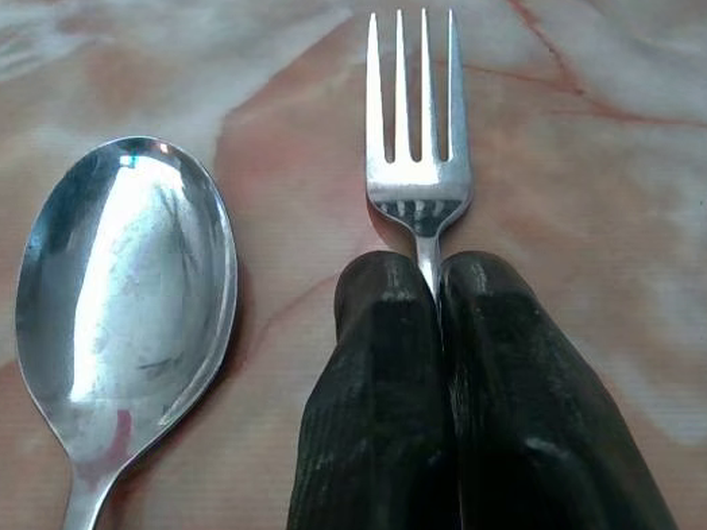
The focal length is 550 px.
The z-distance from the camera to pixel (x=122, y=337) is 10 cm.
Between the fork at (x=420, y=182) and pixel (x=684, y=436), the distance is 7 cm.
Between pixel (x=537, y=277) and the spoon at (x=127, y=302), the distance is 8 cm.
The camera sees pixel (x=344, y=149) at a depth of 13 cm.
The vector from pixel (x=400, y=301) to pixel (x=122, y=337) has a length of 5 cm.
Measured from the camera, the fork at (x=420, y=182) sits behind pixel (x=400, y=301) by 4 cm.
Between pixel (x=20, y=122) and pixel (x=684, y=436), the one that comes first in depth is pixel (x=684, y=436).
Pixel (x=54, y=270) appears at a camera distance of 11 cm.
